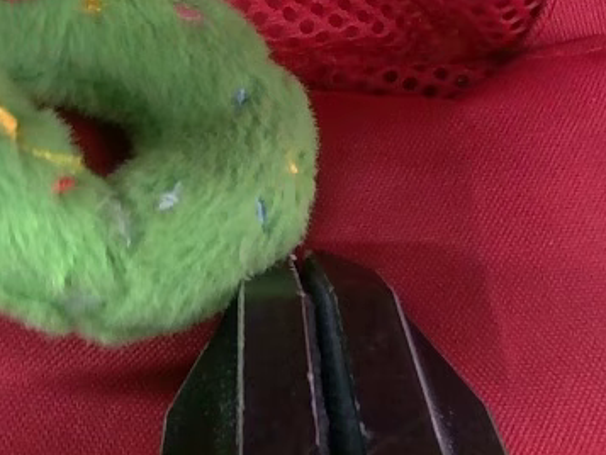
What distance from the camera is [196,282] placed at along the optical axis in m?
0.077

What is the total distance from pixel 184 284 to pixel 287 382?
19 mm

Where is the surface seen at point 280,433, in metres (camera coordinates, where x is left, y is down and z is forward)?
(0.002, 0.019, 0.059)

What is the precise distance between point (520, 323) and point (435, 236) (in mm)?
18

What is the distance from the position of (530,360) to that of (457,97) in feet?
0.166

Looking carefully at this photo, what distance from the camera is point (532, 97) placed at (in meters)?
0.121

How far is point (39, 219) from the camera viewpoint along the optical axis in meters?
0.069

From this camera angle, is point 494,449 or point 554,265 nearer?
point 494,449

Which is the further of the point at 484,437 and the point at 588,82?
the point at 588,82

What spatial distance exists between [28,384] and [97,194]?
0.030 m

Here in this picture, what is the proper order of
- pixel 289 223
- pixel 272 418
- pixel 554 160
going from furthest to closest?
pixel 554 160
pixel 289 223
pixel 272 418

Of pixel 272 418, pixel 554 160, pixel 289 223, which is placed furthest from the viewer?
pixel 554 160

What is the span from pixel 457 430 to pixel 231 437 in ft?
0.069

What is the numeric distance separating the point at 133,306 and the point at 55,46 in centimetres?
3.8

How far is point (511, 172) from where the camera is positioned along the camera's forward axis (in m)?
0.114

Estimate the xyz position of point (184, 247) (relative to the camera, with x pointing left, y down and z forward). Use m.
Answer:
(0.014, 0.002, 0.076)

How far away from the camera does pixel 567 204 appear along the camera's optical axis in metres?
0.112

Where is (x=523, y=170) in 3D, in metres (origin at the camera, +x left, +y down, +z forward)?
(-0.036, -0.009, 0.114)

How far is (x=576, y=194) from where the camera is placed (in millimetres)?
113

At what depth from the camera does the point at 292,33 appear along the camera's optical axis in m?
0.109

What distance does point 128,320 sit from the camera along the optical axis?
75 millimetres

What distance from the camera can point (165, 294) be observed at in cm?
7.5
